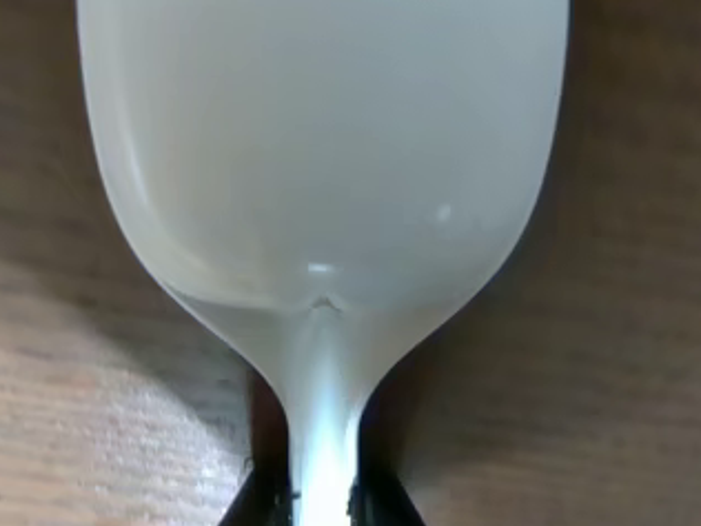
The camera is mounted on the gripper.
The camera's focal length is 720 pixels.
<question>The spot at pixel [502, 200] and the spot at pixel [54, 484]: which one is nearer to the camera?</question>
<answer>spot at pixel [502, 200]</answer>
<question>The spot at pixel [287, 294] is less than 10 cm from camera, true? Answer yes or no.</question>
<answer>yes</answer>
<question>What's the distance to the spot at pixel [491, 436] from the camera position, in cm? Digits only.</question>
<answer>9.0</answer>
